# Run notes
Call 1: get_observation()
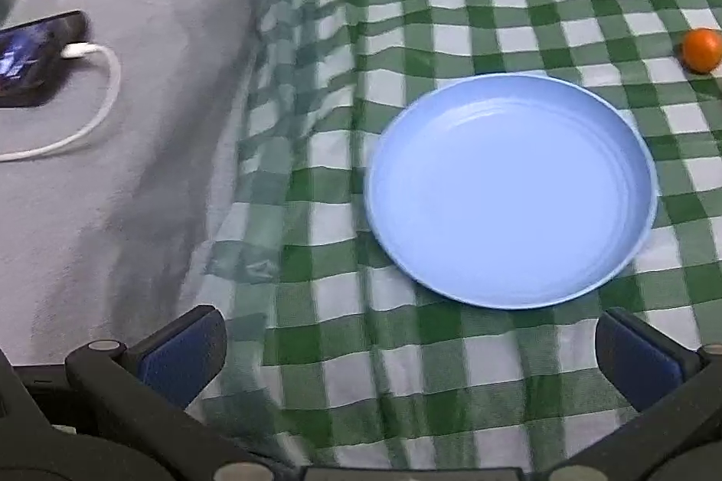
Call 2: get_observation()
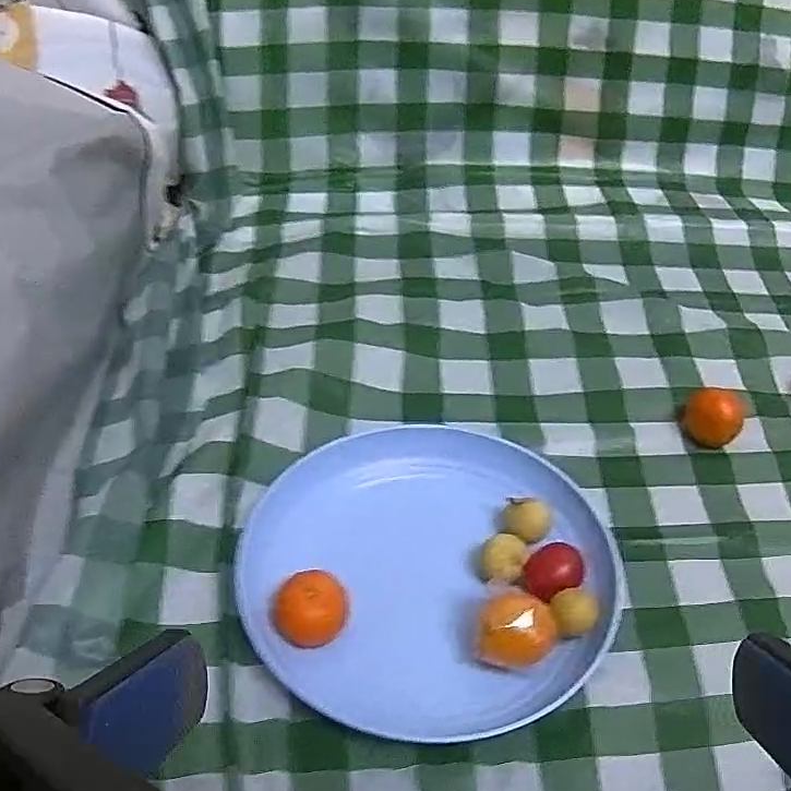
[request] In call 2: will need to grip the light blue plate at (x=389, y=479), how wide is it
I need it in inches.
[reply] about 7.8 inches
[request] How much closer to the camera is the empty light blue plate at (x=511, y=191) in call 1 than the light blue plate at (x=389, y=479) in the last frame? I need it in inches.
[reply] 2.8 inches
